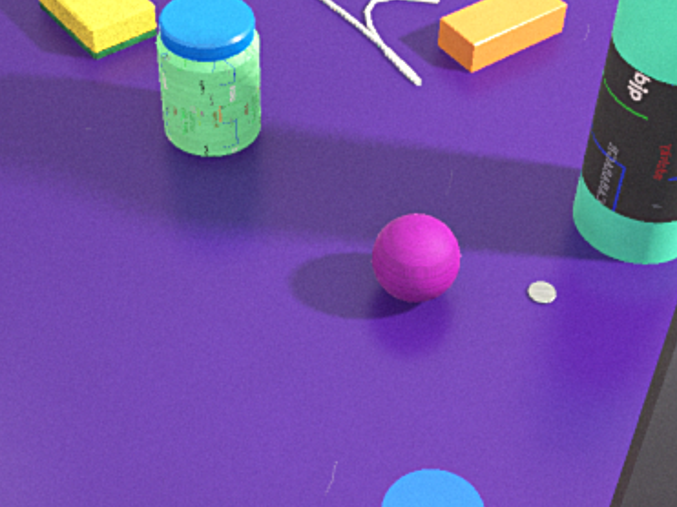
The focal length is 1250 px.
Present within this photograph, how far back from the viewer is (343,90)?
0.96 m

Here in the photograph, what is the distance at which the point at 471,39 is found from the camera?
0.96 meters

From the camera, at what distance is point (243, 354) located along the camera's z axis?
2.561ft

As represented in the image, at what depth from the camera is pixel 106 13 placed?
0.96 m
